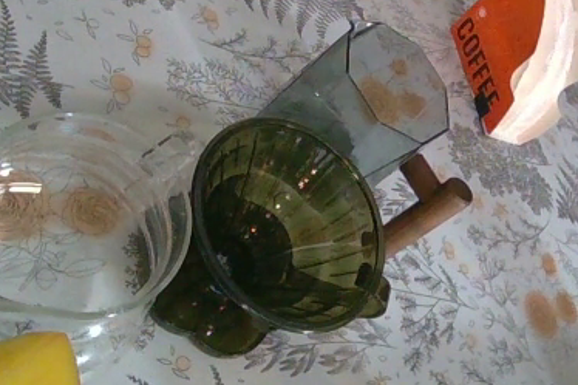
Query: Which side of the image is free of the wooden handle at pixel (425, 212), right or left?
Result: left
Query: If the wooden handle at pixel (425, 212) were nudged slightly to the right from the camera's view, would the wooden handle at pixel (425, 212) and the dark green dripper at pixel (286, 228) end up further apart or closer together?
Result: further apart
